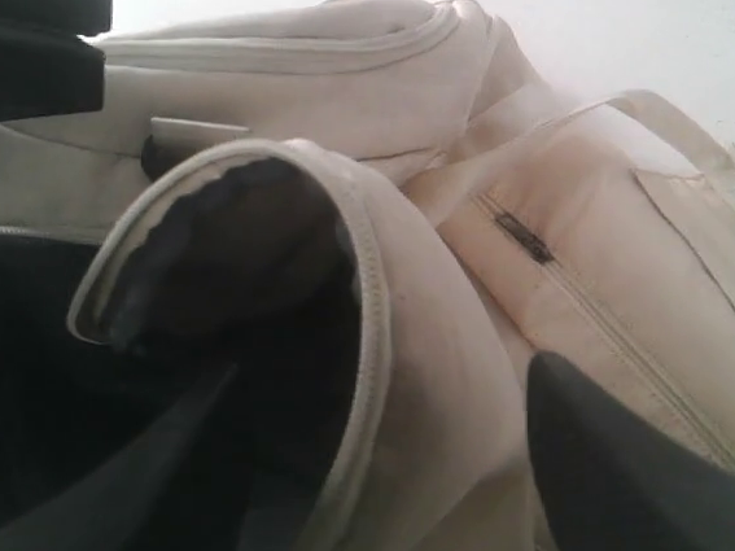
**Question:** What depth would a depth sensor at the camera report for the spot at pixel [501, 222]? A rough figure will do. Don't use digits.
**Answer:** Fourteen inches.

**Question:** Estimate how far from the lens the spot at pixel [9, 197] is. A rough figure will do. Don't use digits.
**Answer:** Ten inches.

**Question:** Would you say the spot at pixel [423, 127] is behind the spot at pixel [453, 222], depth-wise, from the camera's view? Answer yes or no.
**Answer:** No.

**Question:** Tell me the distance between the spot at pixel [453, 222] and the spot at pixel [240, 106]. A rough figure will do. Don't use digits.
**Answer:** Six inches.

**Question:** Say the depth of the spot at pixel [536, 116]. A rough figure will do. Don't use digits.
**Answer:** Fifteen inches.

